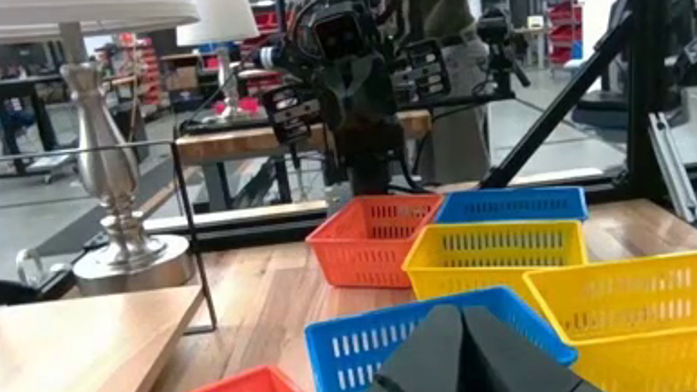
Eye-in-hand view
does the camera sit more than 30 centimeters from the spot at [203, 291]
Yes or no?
Yes.

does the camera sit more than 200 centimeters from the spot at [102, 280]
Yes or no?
No.

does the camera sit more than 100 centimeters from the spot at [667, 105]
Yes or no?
No.

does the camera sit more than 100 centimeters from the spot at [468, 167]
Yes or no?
No.

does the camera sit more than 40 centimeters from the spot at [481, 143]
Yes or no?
Yes.

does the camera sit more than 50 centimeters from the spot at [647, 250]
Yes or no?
Yes.

